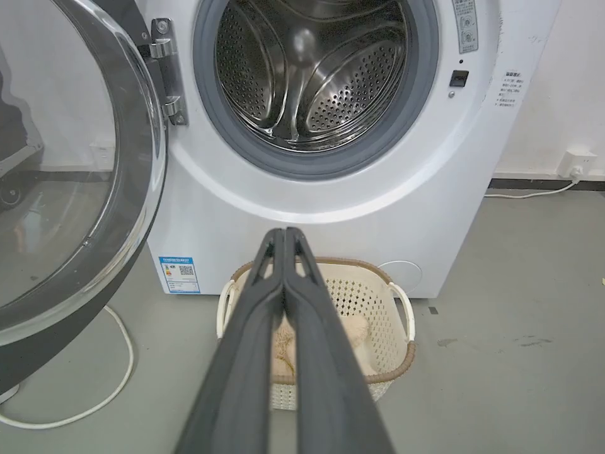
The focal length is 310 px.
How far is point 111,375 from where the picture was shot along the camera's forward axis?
0.559 metres

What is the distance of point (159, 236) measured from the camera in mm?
572

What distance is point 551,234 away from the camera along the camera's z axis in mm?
941

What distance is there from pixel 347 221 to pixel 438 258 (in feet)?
0.690

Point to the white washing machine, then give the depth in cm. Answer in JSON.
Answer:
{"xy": [334, 208], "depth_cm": 55.9}

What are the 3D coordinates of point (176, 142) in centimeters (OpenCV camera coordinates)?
(-20.0, -13.3, 47.5)

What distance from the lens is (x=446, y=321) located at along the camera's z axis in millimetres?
689

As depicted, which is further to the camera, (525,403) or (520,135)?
(520,135)

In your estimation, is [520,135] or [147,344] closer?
[147,344]

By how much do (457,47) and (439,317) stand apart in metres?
0.538

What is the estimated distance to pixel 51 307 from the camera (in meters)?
0.245

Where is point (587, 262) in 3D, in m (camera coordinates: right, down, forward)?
(0.788, 0.099, 0.847)

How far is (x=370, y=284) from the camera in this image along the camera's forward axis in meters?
0.604

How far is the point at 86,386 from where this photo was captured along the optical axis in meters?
0.542

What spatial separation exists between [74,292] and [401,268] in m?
0.545

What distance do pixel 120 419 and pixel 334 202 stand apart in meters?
0.519

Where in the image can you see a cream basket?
(403, 309)

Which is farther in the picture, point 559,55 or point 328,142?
point 559,55

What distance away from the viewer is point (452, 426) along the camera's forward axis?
518 millimetres
